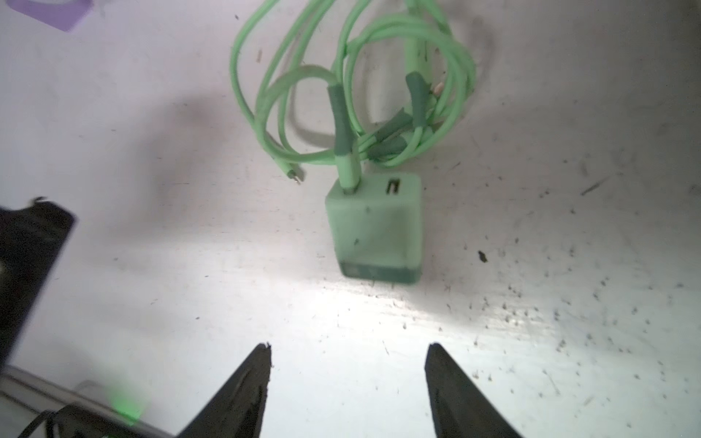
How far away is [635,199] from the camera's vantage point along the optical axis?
0.104 m

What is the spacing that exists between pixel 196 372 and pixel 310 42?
24.6 cm

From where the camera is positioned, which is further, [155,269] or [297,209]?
[155,269]

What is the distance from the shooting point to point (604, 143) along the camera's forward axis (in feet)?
0.344

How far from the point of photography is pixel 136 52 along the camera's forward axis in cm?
18.6

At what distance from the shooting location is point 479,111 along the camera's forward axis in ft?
0.388

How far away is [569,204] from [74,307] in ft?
1.368

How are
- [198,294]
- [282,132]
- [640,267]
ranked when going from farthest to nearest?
[198,294]
[282,132]
[640,267]

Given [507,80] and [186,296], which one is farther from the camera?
[186,296]

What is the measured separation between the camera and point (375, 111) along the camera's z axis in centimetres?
13.3

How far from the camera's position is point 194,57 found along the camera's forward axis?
0.169 metres

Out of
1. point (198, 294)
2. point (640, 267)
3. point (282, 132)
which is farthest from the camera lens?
point (198, 294)

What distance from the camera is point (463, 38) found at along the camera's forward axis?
0.117 m

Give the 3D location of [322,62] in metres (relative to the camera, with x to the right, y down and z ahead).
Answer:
(-0.015, -0.081, 0.139)

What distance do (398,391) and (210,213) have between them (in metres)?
0.168

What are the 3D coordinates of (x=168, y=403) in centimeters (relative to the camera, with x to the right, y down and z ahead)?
(-16.2, 15.7, 21.9)

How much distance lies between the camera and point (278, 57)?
14.8 centimetres

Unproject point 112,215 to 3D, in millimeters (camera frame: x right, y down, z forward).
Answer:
(-208, 0, 216)

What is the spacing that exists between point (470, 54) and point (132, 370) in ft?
1.161

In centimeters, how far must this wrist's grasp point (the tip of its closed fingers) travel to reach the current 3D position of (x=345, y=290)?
5.8

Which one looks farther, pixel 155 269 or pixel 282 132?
pixel 155 269

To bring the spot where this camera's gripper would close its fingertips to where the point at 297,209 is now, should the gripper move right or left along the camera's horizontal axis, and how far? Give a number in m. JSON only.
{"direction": "left", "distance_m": 0.032}

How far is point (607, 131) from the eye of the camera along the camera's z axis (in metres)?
0.104

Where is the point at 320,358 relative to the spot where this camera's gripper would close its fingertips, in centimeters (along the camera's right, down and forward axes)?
(-1.8, 3.8, 6.8)

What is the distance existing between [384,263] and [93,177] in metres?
0.273

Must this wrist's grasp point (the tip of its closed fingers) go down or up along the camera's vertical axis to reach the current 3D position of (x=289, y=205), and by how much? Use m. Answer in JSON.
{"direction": "up", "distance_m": 0.056}

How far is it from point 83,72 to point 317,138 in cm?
22.8
